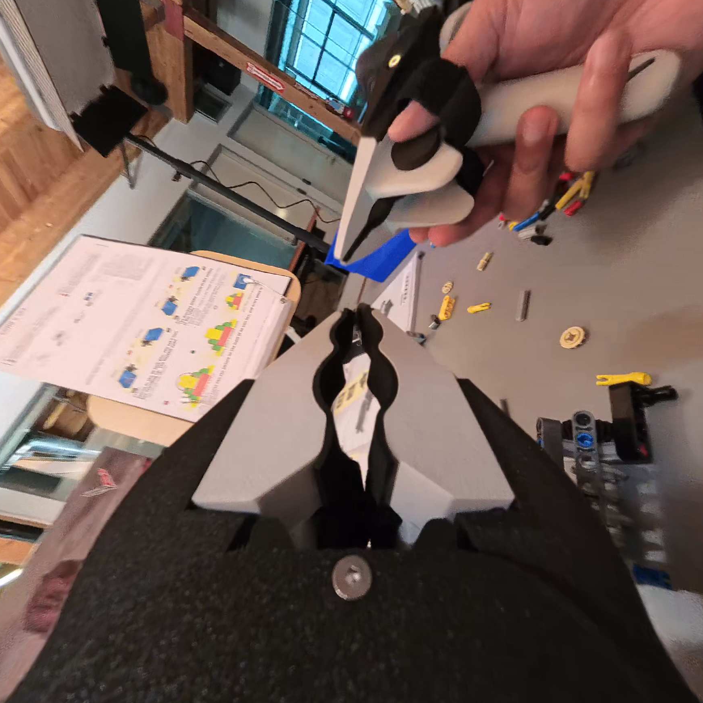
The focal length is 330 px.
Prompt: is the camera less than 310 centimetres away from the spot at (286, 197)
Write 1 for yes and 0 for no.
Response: 0

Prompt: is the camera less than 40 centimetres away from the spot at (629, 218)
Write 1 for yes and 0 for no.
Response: 1

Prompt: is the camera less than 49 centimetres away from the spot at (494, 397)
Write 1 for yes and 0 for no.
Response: 1

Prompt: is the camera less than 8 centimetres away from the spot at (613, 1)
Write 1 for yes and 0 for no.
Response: 0

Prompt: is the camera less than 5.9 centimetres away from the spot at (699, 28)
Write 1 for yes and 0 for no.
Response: 0

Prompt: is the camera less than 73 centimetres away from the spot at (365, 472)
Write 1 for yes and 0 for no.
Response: 1

